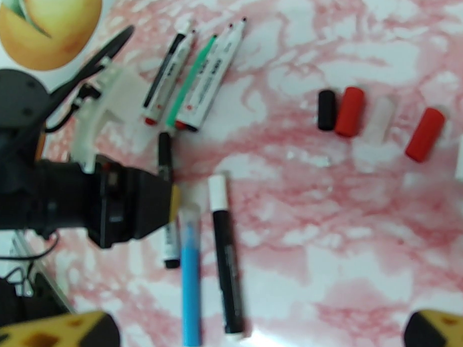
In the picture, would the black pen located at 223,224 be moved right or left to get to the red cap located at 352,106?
right
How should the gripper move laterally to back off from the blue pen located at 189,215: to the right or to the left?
right
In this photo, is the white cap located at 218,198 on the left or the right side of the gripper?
left
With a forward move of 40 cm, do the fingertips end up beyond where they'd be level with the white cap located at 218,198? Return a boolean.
true
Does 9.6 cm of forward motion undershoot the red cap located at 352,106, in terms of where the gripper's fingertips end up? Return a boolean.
true
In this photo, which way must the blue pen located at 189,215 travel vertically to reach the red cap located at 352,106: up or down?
up
